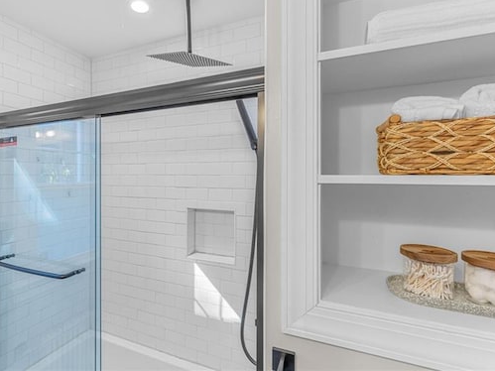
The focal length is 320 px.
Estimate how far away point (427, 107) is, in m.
0.706
